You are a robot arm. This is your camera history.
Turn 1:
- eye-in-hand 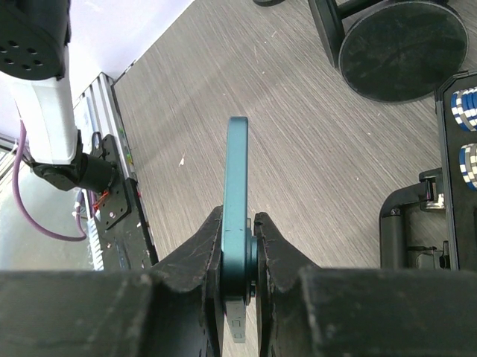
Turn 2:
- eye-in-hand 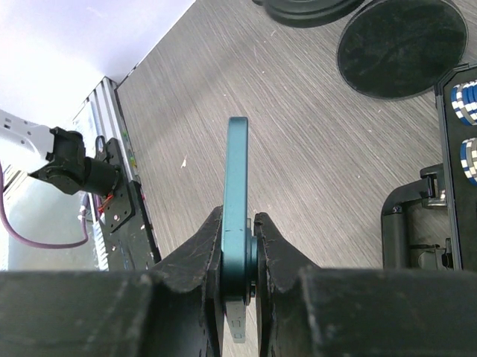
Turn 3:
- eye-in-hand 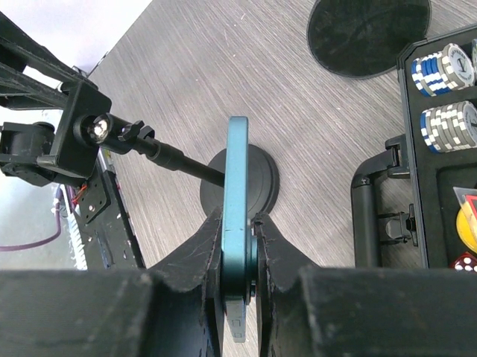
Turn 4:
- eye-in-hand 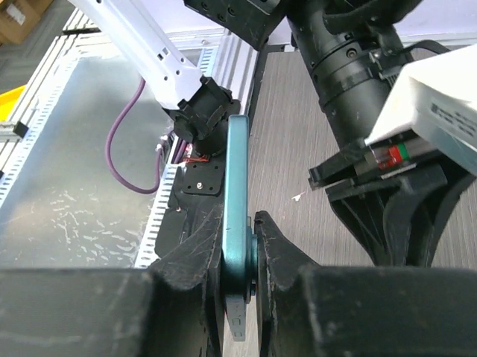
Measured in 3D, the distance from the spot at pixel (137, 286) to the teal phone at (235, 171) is 7.3 centimeters.
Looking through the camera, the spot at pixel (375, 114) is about 18.0 centimeters away.
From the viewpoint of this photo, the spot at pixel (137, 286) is 3.6 centimeters away.
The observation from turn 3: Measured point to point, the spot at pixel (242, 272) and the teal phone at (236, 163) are 3.5 centimeters apart.
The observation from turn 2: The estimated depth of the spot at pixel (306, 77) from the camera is 43.0 centimeters.
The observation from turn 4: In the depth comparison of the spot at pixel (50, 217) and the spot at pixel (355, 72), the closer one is the spot at pixel (355, 72).
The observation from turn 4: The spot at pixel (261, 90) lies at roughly 62.9 centimeters from the camera.
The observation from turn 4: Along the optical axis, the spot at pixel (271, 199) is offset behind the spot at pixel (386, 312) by 48.3 centimeters.
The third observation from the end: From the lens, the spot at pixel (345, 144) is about 37.0 centimeters away.
